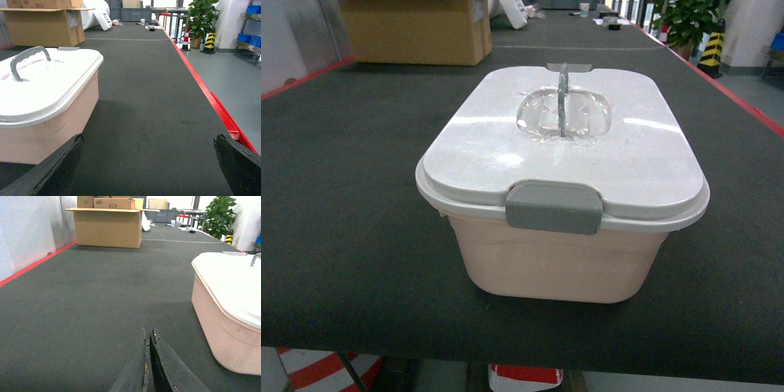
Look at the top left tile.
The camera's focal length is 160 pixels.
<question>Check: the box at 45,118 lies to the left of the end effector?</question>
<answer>Yes.</answer>
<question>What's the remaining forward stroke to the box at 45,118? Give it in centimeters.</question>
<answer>11.1 centimeters.</answer>
